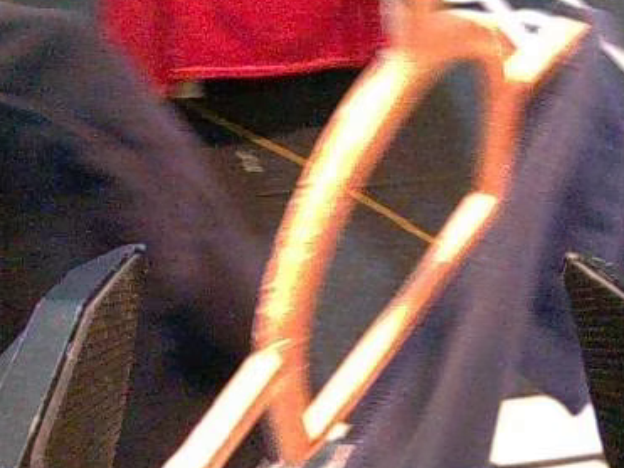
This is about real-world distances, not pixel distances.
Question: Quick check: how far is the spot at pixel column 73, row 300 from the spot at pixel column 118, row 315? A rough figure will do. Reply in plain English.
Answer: About 0.01m, straight-line.

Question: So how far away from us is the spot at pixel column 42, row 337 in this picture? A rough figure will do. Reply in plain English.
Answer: It's roughly 0.08m from the lens.

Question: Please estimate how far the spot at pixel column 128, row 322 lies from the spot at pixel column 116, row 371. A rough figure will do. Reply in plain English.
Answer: About 0.01m apart.

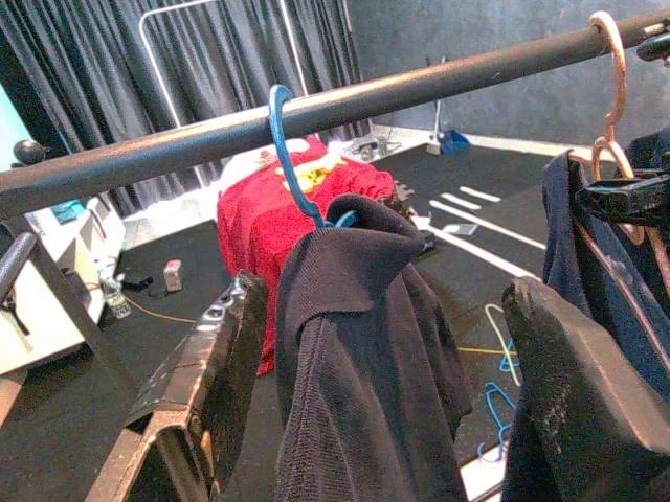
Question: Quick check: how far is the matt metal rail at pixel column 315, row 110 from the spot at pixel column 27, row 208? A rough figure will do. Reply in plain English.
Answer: About 0.13m, straight-line.

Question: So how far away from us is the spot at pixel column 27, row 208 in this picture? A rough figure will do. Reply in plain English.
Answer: It's roughly 0.16m from the lens.

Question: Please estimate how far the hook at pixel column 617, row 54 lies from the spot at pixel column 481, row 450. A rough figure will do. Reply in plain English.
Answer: About 0.82m apart.

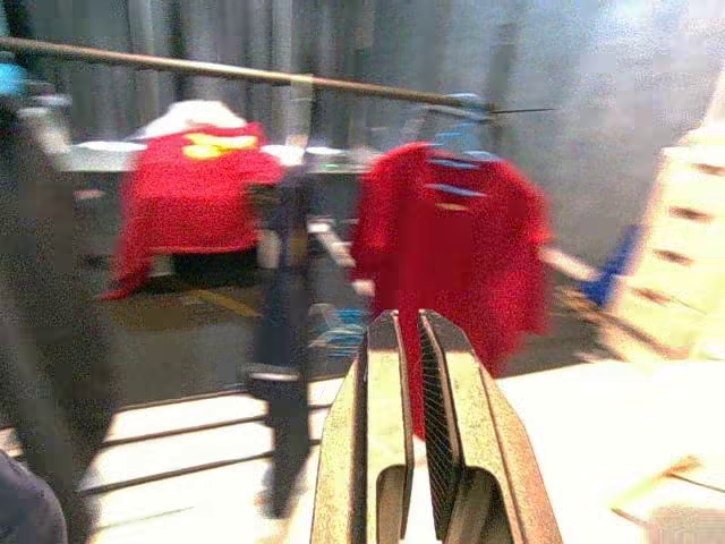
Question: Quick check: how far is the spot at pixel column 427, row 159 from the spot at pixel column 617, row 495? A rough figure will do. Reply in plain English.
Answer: About 0.88m, straight-line.

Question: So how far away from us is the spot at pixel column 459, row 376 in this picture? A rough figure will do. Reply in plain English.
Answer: It's roughly 0.08m from the lens.

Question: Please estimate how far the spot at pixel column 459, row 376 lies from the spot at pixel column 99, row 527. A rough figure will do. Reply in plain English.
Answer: About 1.09m apart.

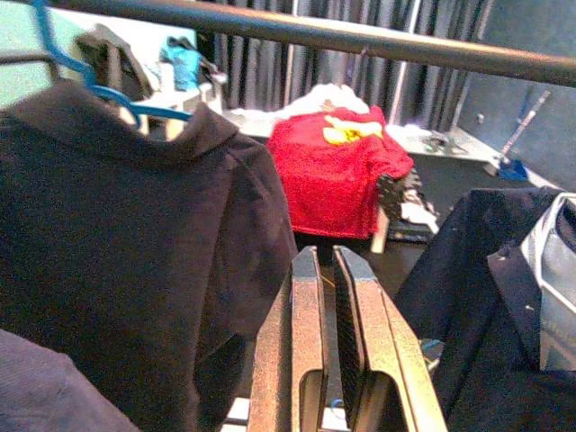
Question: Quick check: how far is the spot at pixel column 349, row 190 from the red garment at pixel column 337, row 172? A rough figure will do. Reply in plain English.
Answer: About 0.08m, straight-line.

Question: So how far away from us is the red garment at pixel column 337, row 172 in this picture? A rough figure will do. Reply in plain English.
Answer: It's roughly 1.20m from the lens.

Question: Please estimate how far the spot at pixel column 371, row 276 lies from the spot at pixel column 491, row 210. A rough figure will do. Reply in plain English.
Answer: About 0.42m apart.

